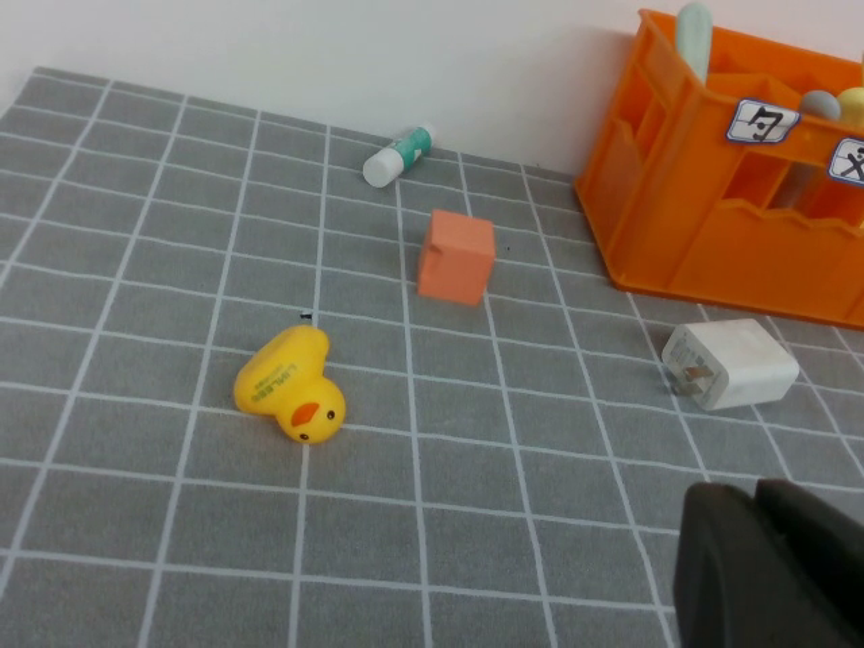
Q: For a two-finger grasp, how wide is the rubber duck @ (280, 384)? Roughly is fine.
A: roughly 45 mm
